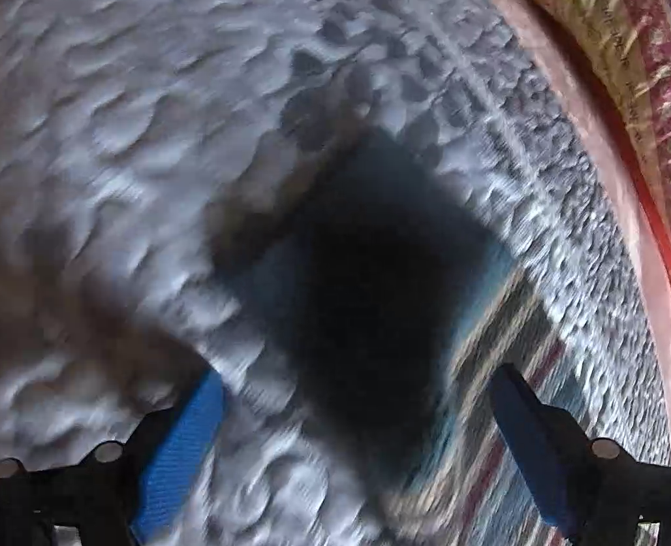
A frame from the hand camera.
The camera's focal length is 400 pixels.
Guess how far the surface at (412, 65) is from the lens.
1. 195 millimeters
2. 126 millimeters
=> 1.
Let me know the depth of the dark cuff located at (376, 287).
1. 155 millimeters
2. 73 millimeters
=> 1.
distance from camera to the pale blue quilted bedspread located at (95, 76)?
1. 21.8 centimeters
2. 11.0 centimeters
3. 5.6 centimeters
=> 2.
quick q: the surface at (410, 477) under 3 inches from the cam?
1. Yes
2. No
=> 2.
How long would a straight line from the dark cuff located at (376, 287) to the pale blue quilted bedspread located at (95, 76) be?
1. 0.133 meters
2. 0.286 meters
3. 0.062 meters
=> 1.
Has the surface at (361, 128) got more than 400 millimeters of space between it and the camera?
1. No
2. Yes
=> 1.
